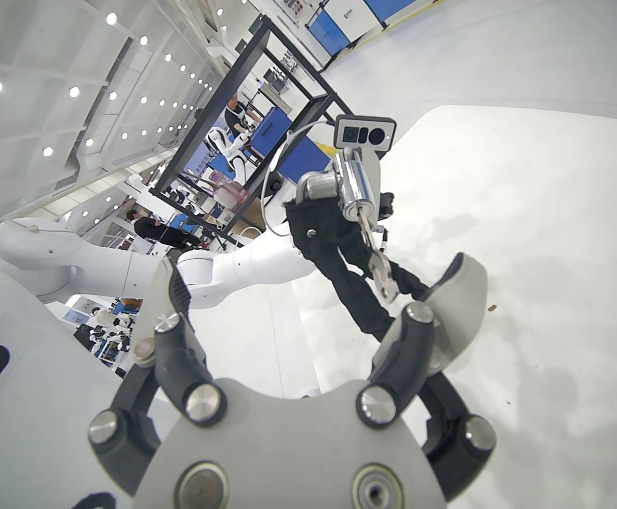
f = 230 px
Work out how far the surface at (93, 67) is from the camera's viewpoint.
Answer:
About 3.66m
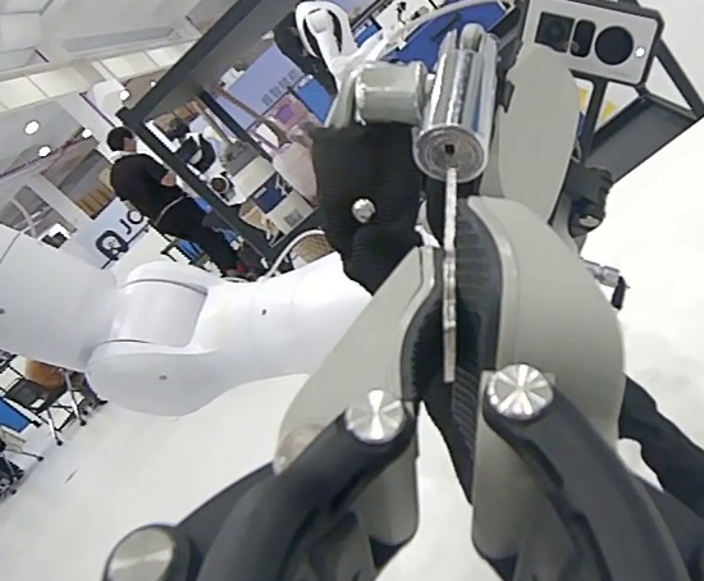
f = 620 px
Work out how far the surface at (383, 90) is from the camera's viewpoint.
Answer:
About 0.16m
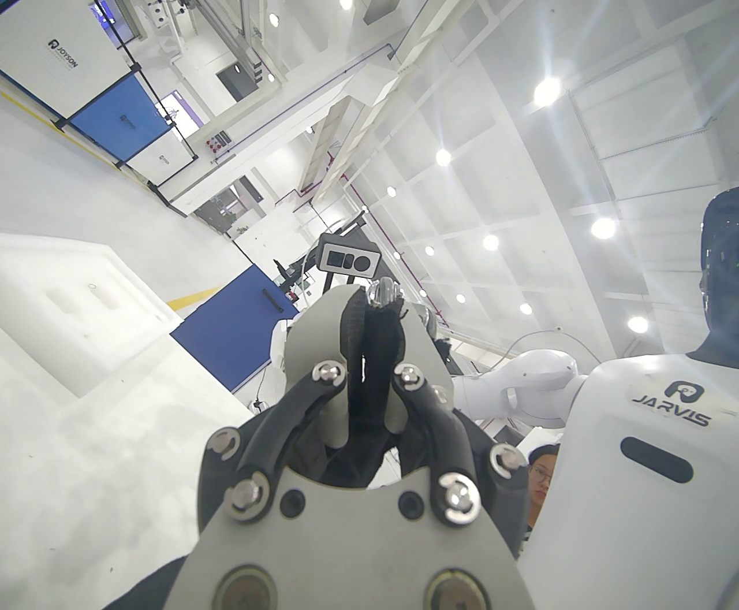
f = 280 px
Work out how far the surface at (561, 161) is from the camera's viewpoint.
Answer:
About 2.68m
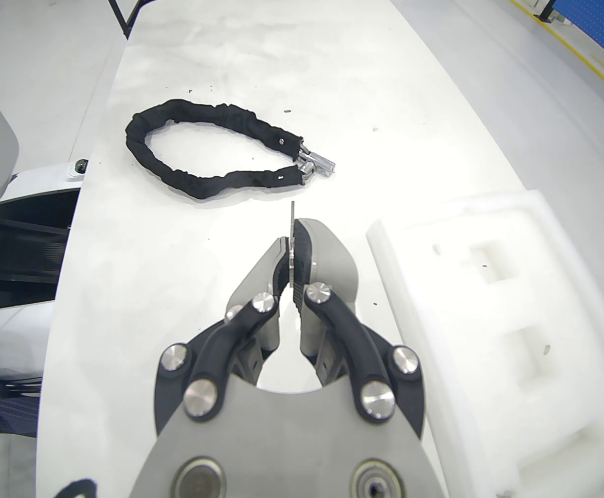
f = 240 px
Work out how far the surface at (312, 153) is from the camera's viewpoint.
Answer:
About 0.30m
